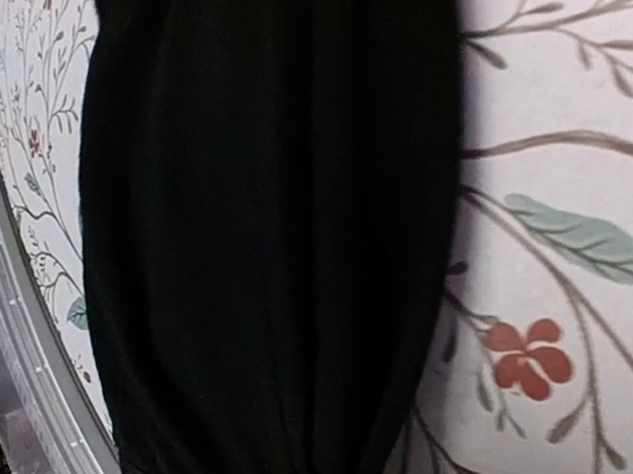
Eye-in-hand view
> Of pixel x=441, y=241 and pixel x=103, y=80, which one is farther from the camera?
Pixel x=103, y=80.
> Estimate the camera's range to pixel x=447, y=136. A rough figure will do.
Around 7 centimeters.
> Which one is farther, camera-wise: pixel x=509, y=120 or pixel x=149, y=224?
Pixel x=149, y=224.
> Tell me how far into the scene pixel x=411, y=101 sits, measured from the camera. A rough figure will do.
Around 7 centimeters.
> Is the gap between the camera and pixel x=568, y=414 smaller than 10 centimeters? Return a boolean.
True
